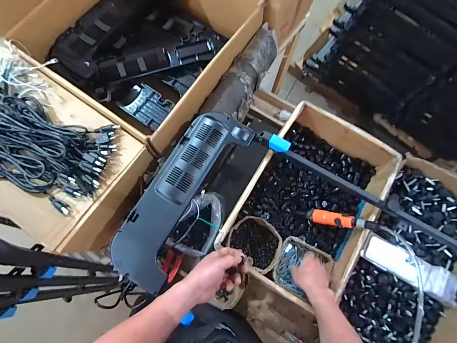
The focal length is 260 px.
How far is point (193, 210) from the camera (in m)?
0.691
